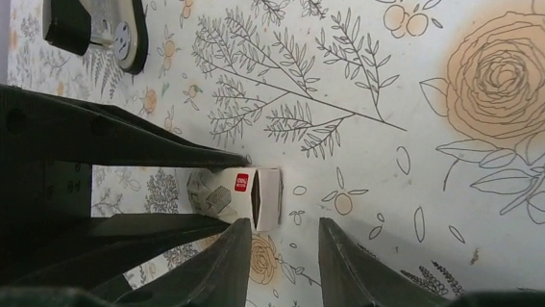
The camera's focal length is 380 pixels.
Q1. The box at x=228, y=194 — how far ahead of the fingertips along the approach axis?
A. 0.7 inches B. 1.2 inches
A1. B.

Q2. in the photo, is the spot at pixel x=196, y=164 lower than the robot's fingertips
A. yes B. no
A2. B.

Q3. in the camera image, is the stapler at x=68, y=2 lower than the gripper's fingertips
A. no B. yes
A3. A.

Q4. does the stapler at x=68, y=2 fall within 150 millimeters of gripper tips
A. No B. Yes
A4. A.

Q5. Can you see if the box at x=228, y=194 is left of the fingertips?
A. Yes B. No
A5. A.

